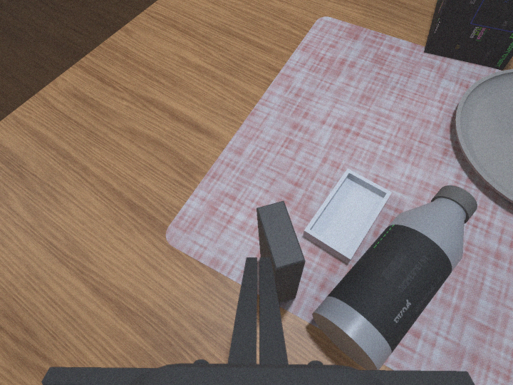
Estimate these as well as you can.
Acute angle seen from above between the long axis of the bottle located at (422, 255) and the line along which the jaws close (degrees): 46 degrees
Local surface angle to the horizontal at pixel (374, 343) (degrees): 28 degrees
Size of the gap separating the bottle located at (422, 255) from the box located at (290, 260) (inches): 0.7 inches
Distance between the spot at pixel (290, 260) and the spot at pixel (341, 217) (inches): 4.9 inches
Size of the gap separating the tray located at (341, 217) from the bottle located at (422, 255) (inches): 0.3 inches
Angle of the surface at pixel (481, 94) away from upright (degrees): 64 degrees
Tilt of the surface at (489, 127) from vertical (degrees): 90 degrees
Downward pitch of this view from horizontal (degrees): 62 degrees
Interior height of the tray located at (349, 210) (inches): 0.3 inches
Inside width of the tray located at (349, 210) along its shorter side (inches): 1.4 inches
